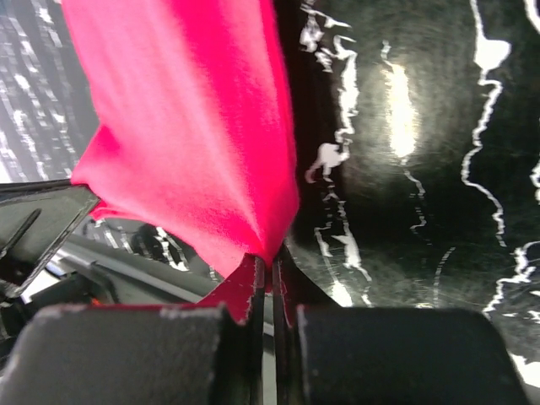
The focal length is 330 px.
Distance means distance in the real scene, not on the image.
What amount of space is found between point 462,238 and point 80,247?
485mm

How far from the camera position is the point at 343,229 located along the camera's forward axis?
131 millimetres

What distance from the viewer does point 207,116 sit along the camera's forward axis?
13.0 cm

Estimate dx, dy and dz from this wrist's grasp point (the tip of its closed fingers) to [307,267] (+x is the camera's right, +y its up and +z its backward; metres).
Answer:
(0.018, -0.009, -0.004)

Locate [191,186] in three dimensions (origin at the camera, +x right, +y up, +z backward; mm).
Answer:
(-39, 10, -158)

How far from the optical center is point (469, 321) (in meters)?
0.034

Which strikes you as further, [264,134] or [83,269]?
[83,269]

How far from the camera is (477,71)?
0.083 m

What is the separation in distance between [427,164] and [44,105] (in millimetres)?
347

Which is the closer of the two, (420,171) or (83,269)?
(420,171)

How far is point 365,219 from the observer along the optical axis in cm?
12.2

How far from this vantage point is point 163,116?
0.160 metres

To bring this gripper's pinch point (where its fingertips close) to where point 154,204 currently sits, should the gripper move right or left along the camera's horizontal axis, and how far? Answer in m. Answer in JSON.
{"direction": "left", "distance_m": 0.063}

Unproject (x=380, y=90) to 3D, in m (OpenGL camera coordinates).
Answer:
(0.033, 0.035, -0.101)

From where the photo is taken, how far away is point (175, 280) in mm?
274

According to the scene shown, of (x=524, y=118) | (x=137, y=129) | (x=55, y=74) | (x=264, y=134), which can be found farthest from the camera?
(x=55, y=74)

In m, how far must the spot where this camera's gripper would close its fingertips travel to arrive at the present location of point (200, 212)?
0.038

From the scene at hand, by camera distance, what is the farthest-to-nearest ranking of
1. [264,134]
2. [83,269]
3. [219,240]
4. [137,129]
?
[83,269], [137,129], [219,240], [264,134]

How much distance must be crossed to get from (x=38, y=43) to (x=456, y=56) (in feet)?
1.019

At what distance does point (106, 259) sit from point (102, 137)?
0.809ft

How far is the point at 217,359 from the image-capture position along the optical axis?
34 mm

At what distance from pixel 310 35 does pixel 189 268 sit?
0.178 metres

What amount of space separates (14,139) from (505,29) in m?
0.546

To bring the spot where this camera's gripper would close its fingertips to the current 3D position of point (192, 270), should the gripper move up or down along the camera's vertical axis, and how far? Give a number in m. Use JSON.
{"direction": "down", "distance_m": 0.026}

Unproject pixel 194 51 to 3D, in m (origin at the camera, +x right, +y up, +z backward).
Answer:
(-0.030, 0.059, -0.126)

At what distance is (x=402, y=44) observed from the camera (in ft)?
0.301
